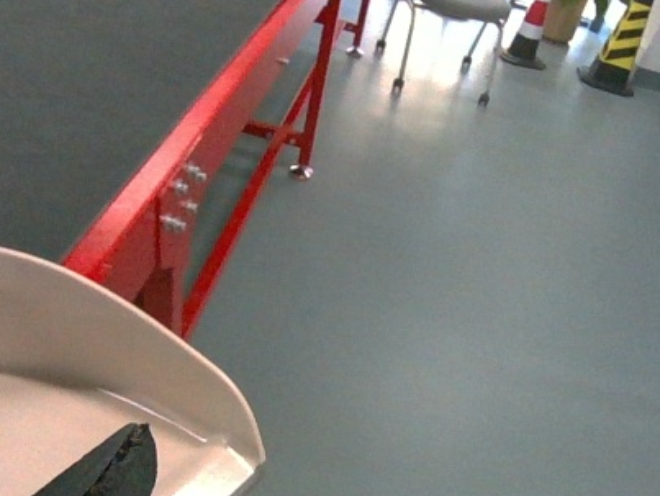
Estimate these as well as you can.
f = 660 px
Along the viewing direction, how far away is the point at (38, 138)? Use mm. Roughly 747 mm.
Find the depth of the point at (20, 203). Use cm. Roughly 64.4 cm.
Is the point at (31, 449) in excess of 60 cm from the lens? No.
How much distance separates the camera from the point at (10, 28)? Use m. Roughly 0.970 m.
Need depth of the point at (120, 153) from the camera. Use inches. Roughly 29.7 in.
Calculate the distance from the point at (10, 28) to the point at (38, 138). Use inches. Roughly 12.5 in.
